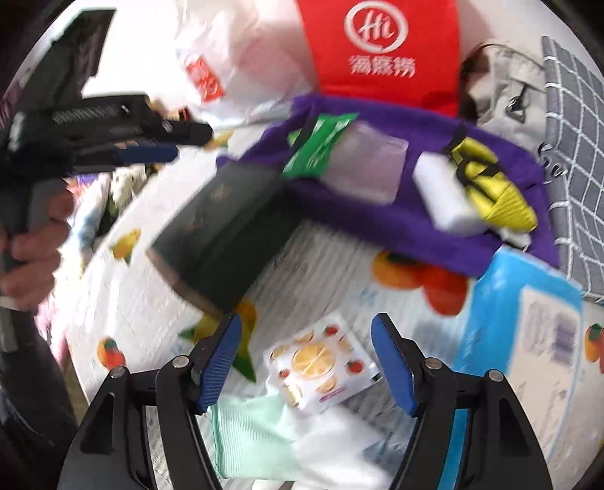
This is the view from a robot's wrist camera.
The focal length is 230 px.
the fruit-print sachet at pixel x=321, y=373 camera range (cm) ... 14.7
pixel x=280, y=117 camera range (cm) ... 35.2
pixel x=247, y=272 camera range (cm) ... 18.2
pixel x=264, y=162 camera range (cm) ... 25.1
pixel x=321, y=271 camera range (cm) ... 19.1
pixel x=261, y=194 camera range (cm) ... 16.6
